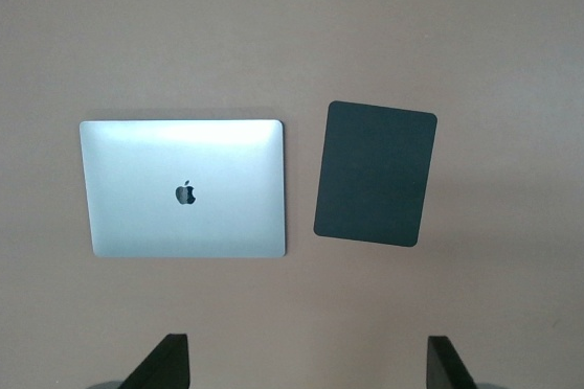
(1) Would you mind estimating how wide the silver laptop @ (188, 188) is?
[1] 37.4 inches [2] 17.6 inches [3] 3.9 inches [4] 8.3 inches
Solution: [4] 8.3 inches
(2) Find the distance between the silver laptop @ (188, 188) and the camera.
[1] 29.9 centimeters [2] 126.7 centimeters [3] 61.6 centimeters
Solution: [3] 61.6 centimeters
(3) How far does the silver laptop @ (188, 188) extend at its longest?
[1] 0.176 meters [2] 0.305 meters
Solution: [2] 0.305 meters
